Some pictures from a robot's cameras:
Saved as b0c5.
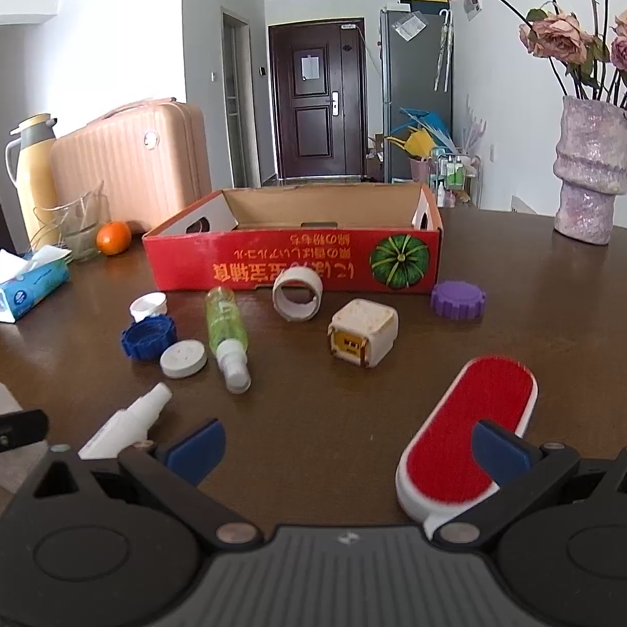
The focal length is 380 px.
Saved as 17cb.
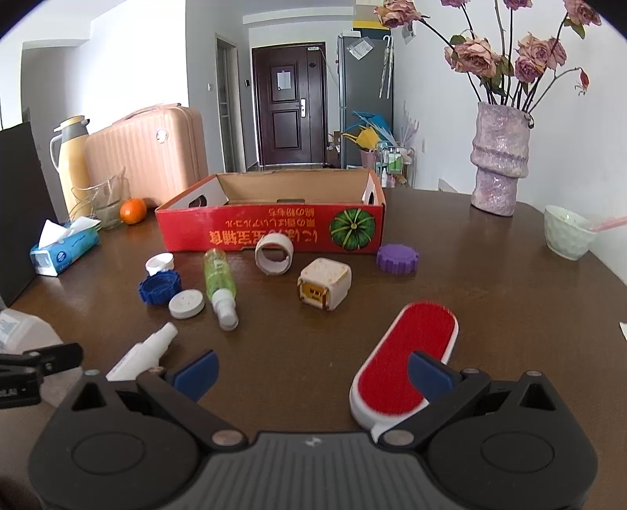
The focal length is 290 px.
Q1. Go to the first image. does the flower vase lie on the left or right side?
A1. Right.

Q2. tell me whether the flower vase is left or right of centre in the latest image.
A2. Right.

